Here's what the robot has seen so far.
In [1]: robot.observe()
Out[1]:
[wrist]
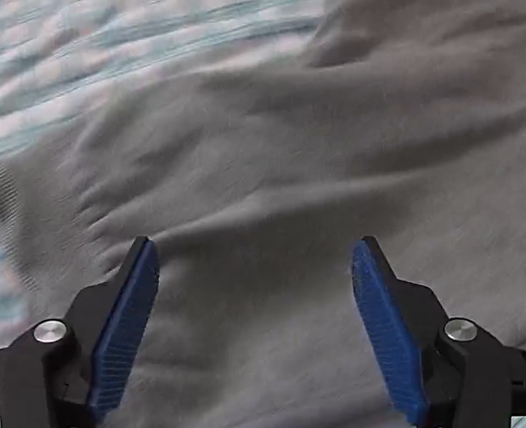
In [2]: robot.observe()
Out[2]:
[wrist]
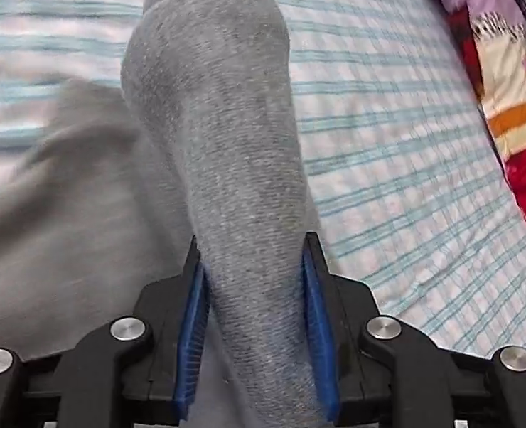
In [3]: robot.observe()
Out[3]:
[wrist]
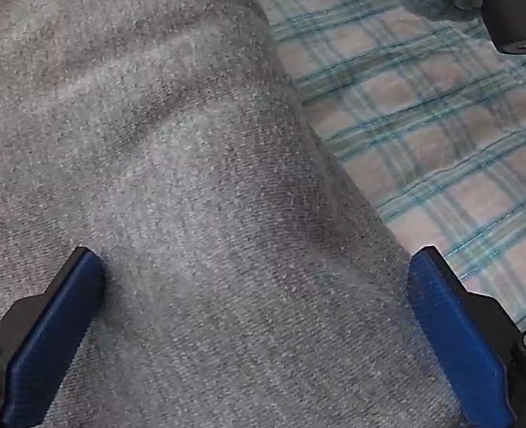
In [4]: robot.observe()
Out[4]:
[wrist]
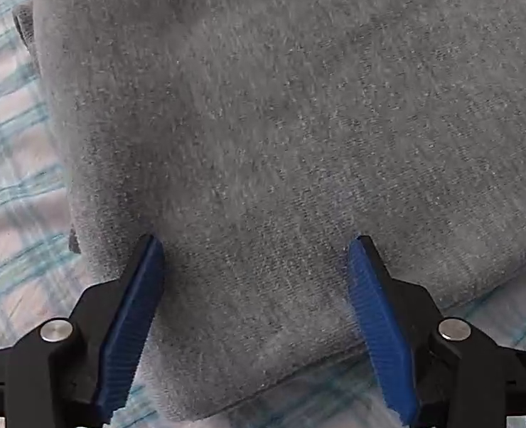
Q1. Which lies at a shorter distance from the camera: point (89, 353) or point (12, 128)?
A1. Point (89, 353).

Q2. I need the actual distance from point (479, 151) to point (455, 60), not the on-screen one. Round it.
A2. 3 centimeters.

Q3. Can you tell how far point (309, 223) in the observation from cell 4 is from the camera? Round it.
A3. 12 centimeters.

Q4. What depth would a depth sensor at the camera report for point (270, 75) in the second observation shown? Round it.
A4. 12 centimeters.

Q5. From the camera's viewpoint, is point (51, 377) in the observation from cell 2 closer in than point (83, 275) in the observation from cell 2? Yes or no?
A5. Yes.

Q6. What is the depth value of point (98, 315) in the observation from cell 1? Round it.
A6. 8 centimeters.

